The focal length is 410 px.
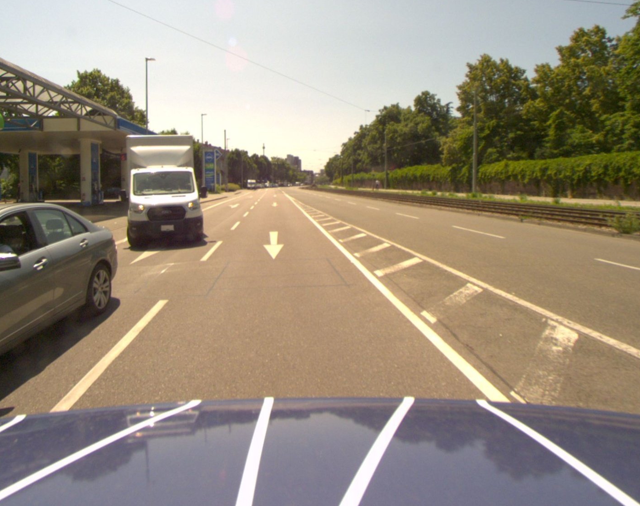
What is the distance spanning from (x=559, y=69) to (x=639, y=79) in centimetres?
1522

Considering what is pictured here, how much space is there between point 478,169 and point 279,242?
36.9 metres

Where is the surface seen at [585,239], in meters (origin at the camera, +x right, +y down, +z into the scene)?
(7.14, -0.48, 12.42)

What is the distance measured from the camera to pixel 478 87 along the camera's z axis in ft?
148

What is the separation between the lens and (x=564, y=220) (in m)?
18.4

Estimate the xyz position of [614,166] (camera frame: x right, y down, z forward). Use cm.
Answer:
(1787, -553, 2745)

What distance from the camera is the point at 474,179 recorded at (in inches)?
1718

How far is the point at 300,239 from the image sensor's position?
12162 mm

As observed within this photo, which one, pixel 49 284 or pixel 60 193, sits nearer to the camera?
pixel 49 284

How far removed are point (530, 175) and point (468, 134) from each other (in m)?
11.0

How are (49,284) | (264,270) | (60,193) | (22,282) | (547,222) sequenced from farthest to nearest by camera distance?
(60,193), (547,222), (264,270), (49,284), (22,282)

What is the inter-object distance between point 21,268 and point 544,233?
13.9 meters

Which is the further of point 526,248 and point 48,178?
point 48,178

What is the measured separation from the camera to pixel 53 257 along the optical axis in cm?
406

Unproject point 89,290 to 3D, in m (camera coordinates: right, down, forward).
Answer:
(-2.72, 0.44, 4.66)

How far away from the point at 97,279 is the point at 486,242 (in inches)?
393

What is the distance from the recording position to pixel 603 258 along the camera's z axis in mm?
9548

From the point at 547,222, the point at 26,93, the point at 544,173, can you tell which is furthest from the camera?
the point at 544,173

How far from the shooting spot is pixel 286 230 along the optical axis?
47.8 ft

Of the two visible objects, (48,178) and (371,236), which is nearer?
(371,236)

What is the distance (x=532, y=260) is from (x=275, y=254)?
5338 mm

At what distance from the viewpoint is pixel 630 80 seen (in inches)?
1081

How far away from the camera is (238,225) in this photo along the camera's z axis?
16.6 m
